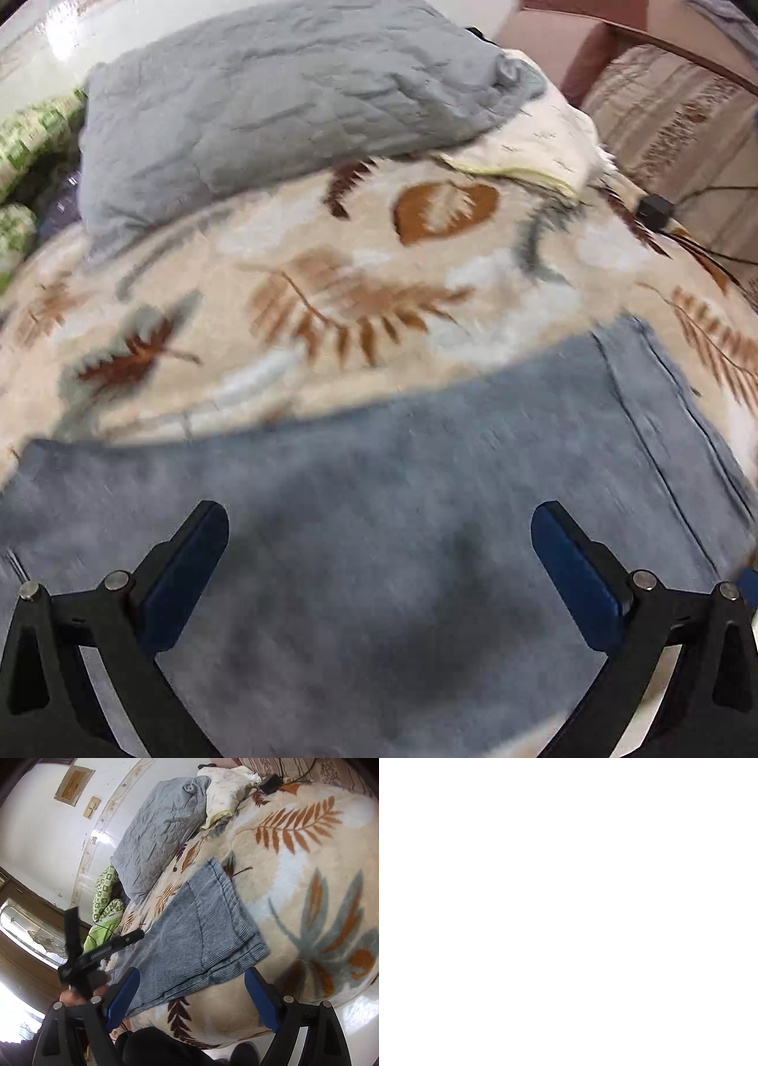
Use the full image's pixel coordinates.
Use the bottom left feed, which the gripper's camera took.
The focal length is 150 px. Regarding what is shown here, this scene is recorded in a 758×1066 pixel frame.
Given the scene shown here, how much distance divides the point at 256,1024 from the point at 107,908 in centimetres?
96.4

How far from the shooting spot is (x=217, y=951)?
0.146m

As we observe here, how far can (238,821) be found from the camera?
29.2 centimetres

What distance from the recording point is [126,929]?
0.707 meters

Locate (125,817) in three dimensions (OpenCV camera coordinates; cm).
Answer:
(-44.1, -67.8, 83.8)

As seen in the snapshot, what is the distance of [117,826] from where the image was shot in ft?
2.860

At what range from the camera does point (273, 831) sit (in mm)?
181

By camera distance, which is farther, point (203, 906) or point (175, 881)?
point (175, 881)

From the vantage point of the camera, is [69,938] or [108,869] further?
[108,869]

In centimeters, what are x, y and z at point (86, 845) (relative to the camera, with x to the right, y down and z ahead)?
(-82.5, -56.4, 92.6)

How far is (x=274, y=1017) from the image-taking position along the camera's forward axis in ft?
0.177

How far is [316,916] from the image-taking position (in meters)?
0.094

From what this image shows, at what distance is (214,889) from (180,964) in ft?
0.361

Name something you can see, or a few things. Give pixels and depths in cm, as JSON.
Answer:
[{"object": "pants", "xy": [200, 930], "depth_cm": 18.7}, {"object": "blanket", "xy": [311, 871], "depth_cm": 11.0}]

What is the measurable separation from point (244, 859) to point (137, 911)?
598mm

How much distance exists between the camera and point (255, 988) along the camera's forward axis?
8.3 centimetres

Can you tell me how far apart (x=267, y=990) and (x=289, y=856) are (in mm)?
150

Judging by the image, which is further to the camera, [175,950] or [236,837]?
[236,837]
